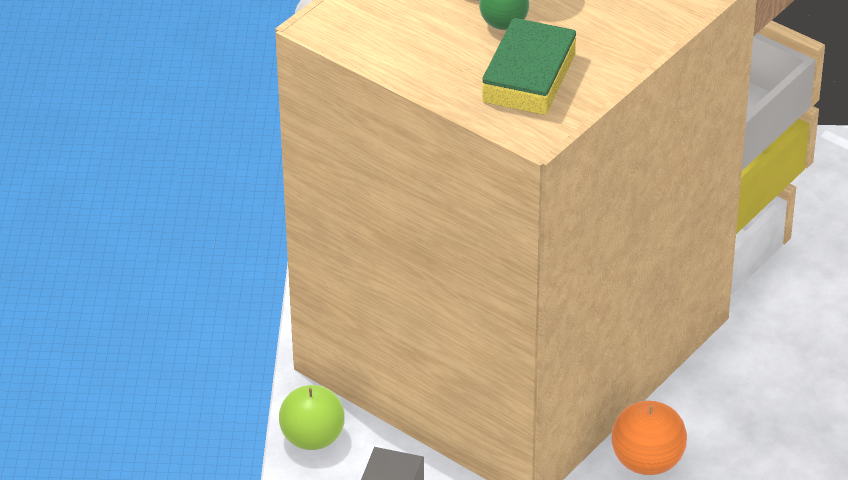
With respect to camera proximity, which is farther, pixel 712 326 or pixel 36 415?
pixel 36 415

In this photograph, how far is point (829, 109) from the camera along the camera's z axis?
3.360 meters

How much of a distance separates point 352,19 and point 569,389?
395mm

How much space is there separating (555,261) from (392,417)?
1.095 ft

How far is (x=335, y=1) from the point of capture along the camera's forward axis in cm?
258.9

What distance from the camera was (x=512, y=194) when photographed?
246.7 centimetres

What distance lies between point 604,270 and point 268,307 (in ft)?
4.232

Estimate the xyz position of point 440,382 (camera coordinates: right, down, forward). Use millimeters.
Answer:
(15, 132, 2691)

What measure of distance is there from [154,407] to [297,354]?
3.003 feet

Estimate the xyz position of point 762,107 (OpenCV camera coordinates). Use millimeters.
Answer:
(323, -127, 2768)

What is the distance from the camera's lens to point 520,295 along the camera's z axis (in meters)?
2.538

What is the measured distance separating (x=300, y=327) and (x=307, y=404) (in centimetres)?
9.7

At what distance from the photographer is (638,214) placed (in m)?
2.612

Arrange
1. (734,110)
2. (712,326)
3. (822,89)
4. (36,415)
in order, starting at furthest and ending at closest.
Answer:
(36,415)
(822,89)
(712,326)
(734,110)

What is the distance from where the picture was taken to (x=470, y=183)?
2.496 m

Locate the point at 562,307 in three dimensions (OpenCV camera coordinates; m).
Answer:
(0.123, 0.060, 2.567)

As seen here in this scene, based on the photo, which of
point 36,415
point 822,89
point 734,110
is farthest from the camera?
point 36,415

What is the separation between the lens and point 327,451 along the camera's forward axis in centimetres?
275.9

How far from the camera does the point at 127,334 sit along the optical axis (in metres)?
3.803

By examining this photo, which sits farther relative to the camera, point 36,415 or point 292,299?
point 36,415

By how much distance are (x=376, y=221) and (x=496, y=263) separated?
0.455 feet

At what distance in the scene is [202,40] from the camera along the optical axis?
4.258 m
